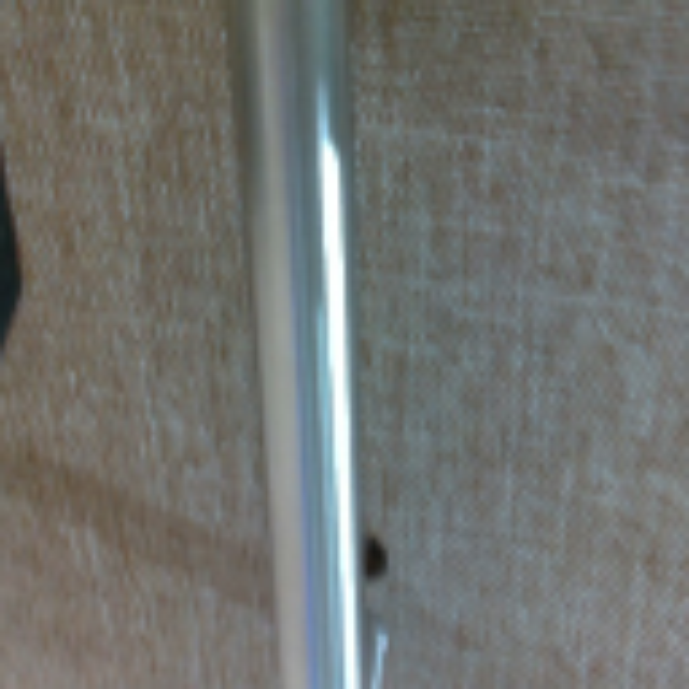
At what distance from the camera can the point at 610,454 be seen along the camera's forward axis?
0.326ft

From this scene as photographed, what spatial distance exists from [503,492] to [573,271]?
0.029 meters

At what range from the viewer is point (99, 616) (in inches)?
5.15

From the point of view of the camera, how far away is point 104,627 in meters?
0.132

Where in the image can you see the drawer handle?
(304, 347)

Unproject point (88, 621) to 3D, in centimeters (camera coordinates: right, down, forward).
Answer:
(-5.0, 4.1, 13.2)

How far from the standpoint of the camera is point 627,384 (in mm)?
95

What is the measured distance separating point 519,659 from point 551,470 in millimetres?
30

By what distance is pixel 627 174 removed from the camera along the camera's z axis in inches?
3.37

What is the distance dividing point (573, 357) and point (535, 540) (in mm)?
25

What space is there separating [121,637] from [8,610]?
0.024 meters

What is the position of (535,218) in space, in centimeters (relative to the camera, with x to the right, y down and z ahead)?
(2.5, -1.2, 8.9)

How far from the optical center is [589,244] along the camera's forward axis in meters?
0.089

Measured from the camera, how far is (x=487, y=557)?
109 mm

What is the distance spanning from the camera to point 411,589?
0.114 m
